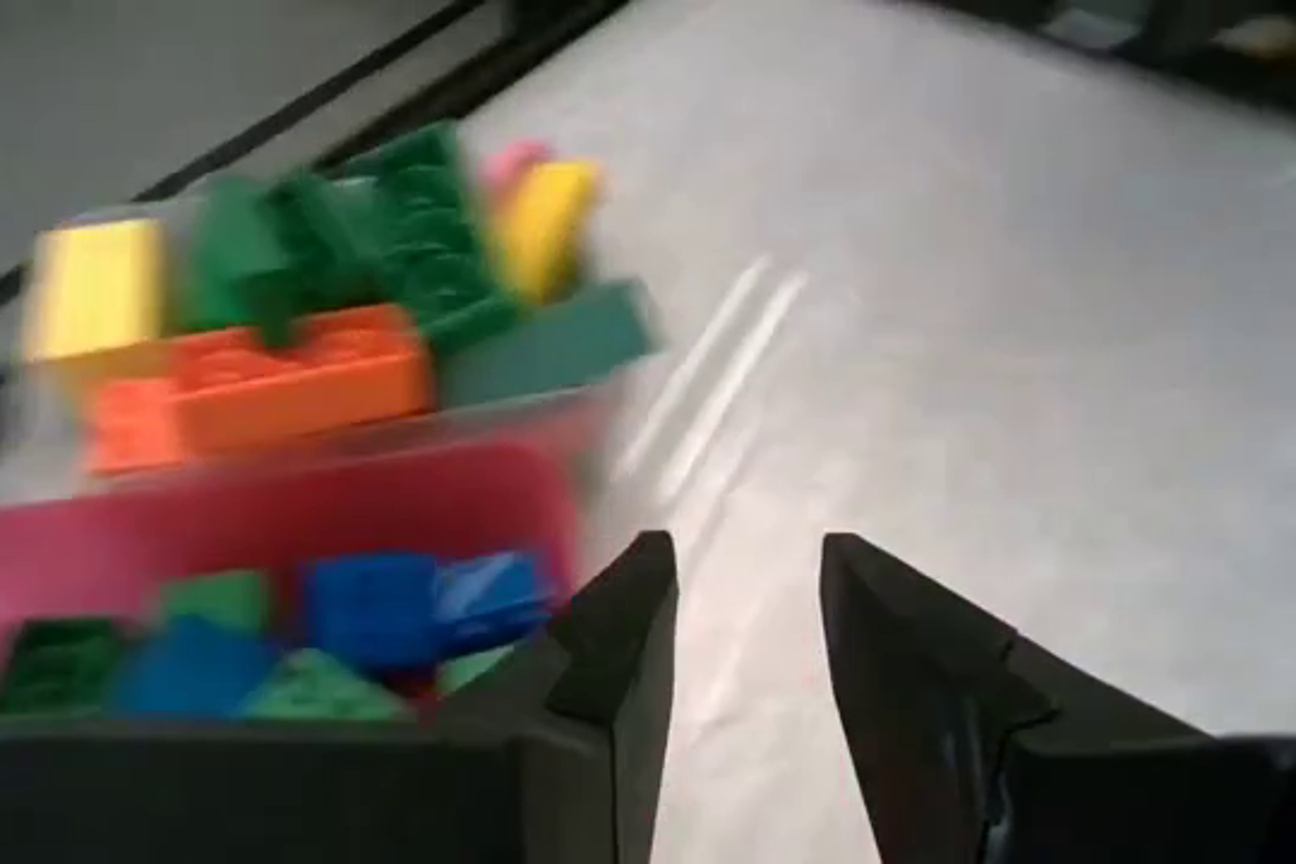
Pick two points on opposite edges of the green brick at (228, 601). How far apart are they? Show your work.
Actual size ≈ 3.2 cm
Opposite edges: (162, 601), (267, 601)
Apparent size = 267 − 162 = 105 px
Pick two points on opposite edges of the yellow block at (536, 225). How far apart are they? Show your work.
Actual size ≈ 3.0 cm
Opposite edges: (500, 214), (580, 240)
Apparent size = √((580 − 500)² + (240 − 214)²) = 84 px
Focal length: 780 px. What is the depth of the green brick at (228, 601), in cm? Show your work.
Depth = focal length × actual size ÷ apparent size = 780 × 3.2 ÷ 105 = 23.8 cm
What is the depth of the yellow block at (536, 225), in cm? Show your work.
Depth = focal length × actual size ÷ apparent size = 780 × 3.0 ÷ 84 = 27.9 cm
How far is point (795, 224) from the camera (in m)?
0.415
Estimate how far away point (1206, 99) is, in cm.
53.1
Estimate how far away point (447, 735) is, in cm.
3.7
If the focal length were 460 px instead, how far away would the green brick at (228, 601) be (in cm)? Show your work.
Depth = focal length × actual size ÷ apparent size = 460 × 3.2 ÷ 105 = 14.0 cm
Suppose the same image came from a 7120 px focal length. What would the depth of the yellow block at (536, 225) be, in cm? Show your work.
Depth = focal length × actual size ÷ apparent size = 7120 × 3.0 ÷ 84 = 254.3 cm
